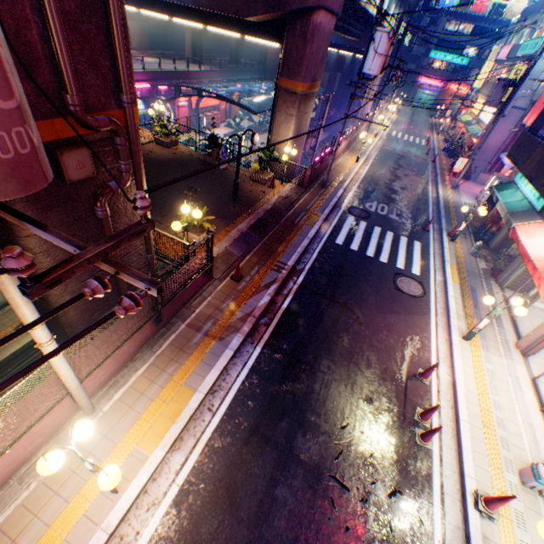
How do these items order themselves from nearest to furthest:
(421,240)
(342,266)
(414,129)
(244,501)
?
(244,501), (342,266), (421,240), (414,129)

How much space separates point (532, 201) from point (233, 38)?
210 ft

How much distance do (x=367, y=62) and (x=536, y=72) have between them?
16.8 m

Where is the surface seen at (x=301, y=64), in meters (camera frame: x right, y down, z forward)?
(1.44, -10.23, 13.38)

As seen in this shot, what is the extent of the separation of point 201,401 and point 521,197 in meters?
16.0

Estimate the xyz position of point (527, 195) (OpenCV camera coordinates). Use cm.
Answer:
(1154, -344, 1229)

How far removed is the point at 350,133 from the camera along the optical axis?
24625 mm

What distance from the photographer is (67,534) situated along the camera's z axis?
4566 mm

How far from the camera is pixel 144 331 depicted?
695cm

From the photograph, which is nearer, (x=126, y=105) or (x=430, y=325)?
(x=126, y=105)

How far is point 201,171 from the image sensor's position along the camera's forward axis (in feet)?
9.04

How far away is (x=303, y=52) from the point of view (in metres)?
13.1

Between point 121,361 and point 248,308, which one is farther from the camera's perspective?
point 248,308

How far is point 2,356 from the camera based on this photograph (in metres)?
12.2

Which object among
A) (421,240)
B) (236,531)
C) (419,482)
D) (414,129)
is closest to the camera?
(236,531)

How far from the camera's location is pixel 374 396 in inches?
300

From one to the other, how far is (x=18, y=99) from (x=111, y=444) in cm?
622

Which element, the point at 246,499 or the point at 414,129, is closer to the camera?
the point at 246,499

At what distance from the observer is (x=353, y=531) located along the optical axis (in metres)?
5.40

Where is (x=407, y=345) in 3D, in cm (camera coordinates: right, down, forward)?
(459, 249, 920)

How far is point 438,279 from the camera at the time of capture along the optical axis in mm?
12422

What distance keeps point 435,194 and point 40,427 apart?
24732mm

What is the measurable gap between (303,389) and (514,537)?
5.05 metres
